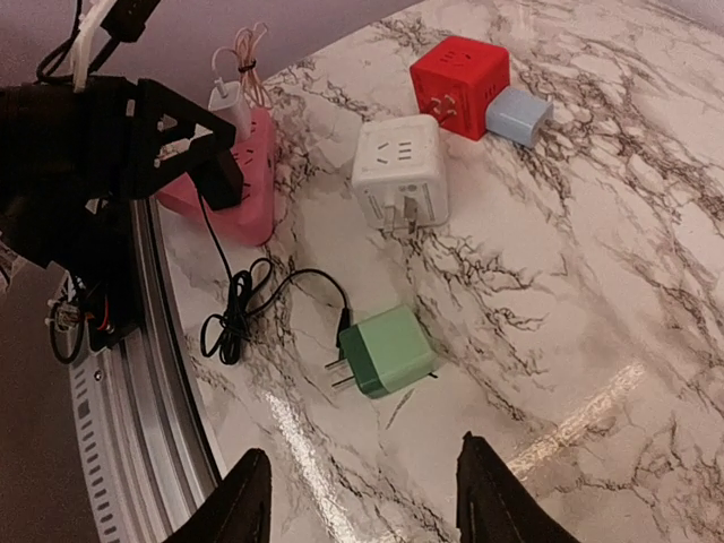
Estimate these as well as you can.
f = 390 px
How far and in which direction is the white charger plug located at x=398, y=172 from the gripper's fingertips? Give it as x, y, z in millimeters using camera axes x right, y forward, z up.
[26, 135, 109]
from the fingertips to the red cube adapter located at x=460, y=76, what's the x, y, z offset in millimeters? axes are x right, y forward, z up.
[78, 160, 192]
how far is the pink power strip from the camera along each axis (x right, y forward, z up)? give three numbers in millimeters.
[-80, 287, 34]
